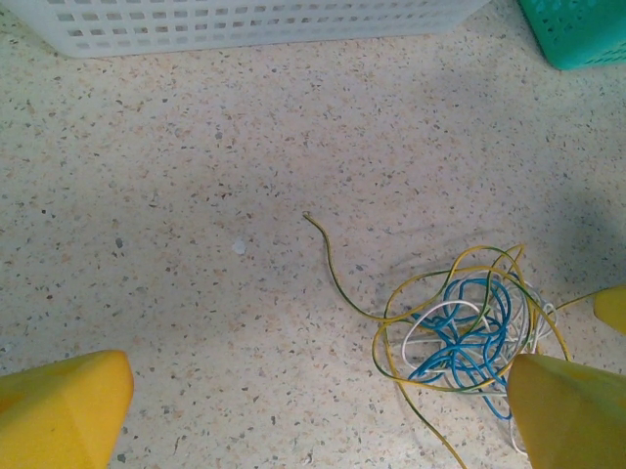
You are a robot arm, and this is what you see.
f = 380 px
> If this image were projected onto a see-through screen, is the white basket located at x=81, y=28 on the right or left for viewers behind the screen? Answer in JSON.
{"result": "right"}
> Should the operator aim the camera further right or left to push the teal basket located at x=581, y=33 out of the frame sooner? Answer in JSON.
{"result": "left"}
